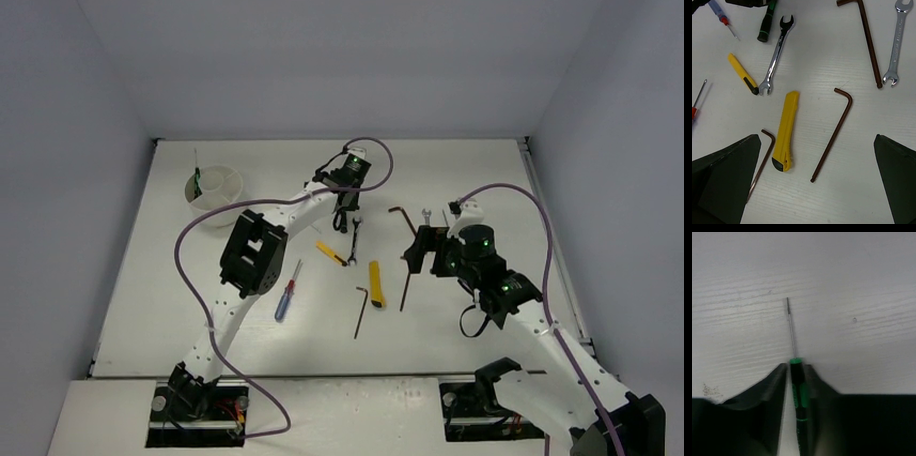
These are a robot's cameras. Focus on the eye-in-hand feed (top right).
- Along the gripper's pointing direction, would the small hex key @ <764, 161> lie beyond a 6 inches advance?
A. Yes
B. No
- B
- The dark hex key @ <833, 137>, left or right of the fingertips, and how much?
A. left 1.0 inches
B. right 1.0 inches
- B
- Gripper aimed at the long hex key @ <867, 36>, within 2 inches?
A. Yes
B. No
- B
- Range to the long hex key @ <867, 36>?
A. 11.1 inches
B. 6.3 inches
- A
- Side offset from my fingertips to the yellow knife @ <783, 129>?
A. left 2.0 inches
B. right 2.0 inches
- A
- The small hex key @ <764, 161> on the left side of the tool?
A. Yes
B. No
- A
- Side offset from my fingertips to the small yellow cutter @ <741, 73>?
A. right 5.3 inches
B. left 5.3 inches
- B
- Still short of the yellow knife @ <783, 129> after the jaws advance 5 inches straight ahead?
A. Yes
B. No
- B
